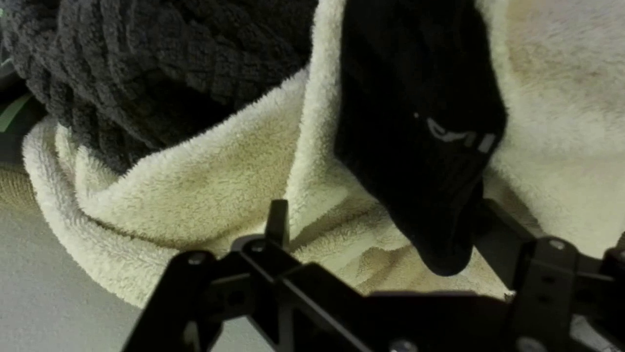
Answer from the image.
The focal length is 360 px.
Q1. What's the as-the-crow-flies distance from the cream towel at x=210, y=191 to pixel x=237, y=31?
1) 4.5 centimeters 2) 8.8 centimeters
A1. 2) 8.8 centimeters

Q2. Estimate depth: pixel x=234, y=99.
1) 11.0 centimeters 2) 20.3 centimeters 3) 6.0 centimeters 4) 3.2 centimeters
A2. 2) 20.3 centimeters

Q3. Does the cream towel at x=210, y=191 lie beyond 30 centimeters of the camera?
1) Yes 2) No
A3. 2) No

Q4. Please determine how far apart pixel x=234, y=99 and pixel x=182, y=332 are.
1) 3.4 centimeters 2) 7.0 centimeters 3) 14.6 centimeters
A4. 3) 14.6 centimeters

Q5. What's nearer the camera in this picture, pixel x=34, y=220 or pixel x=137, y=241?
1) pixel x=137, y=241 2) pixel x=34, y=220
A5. 1) pixel x=137, y=241

